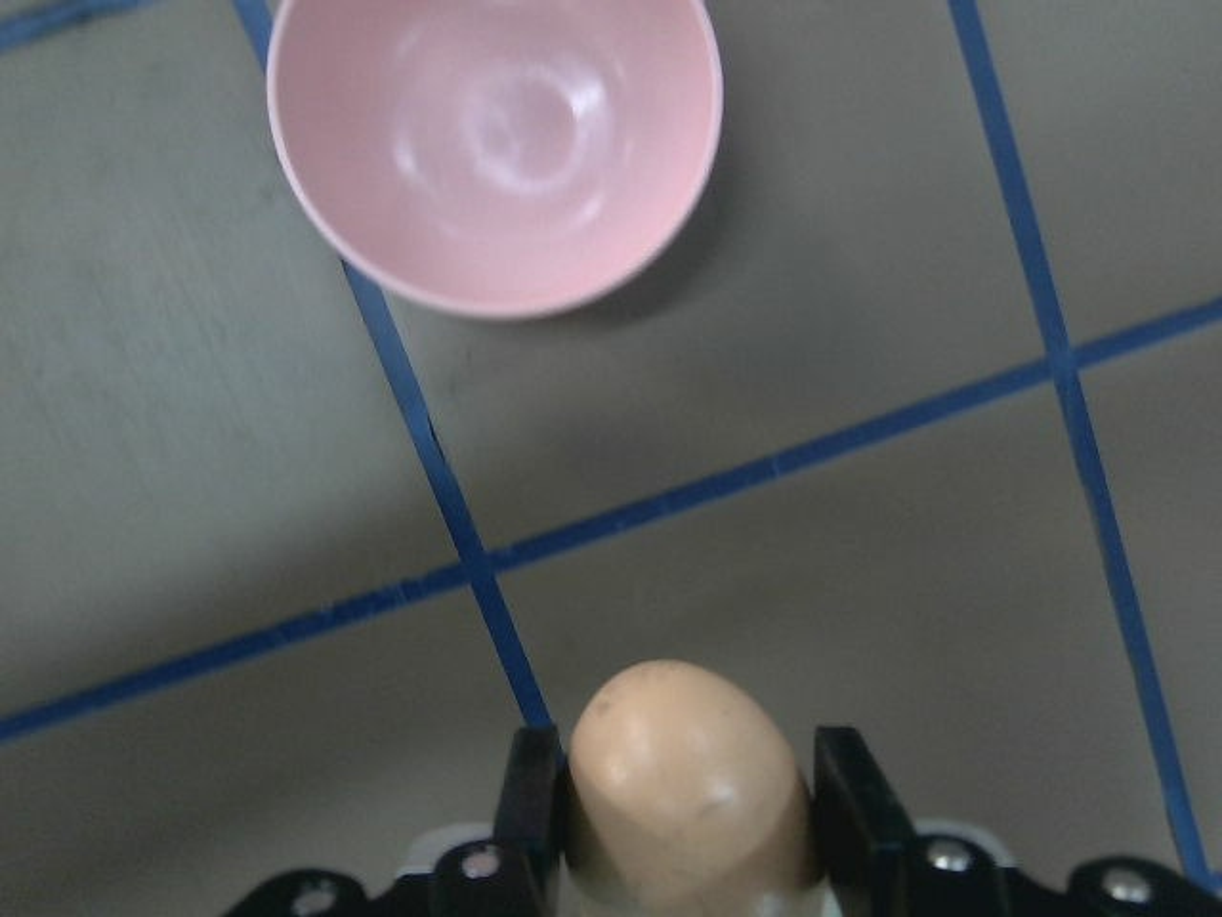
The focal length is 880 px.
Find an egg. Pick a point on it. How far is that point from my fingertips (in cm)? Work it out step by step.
Where the fingertips would meet: at (684, 778), depth ≈ 16.0 cm
Egg: at (690, 801), depth ≈ 13.7 cm
Forward = object depth - fingertip depth = 13.7 - 16.0 = -2.3 cm
Right of the fingertips ≈ -0.1 cm
Down from the fingertips ≈ -0.5 cm
Distance = sqrt(forward^2 + right^2 + down^2) = sqrt((-2.3)^2 + (-0.1)^2 + (-0.5)^2) = 2.4 cm
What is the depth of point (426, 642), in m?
0.35
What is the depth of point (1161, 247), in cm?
33.8
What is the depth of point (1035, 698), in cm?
36.9
